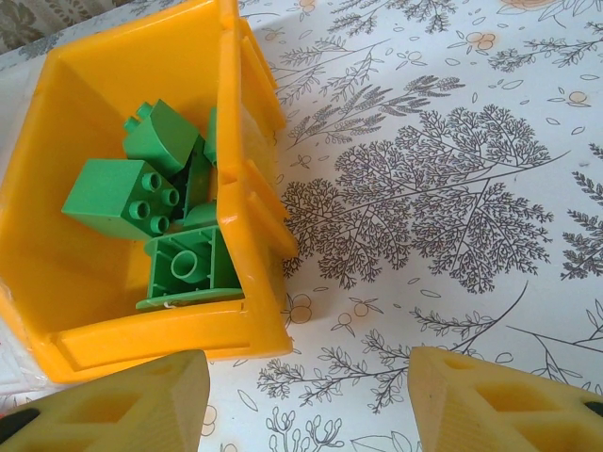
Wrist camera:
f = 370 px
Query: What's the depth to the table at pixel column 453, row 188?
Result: It's roughly 7.5 inches from the lens.
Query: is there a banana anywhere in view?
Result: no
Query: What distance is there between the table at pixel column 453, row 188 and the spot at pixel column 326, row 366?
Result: About 4.3 inches, straight-line.
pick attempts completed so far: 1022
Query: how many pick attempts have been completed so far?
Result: 1022 pick attempts
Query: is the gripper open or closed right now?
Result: open
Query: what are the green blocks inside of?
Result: an orange plastic bin
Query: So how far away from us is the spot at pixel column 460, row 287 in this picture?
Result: About 6.7 inches from the camera.
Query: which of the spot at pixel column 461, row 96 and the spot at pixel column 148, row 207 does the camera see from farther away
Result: I'd go with the spot at pixel column 461, row 96.
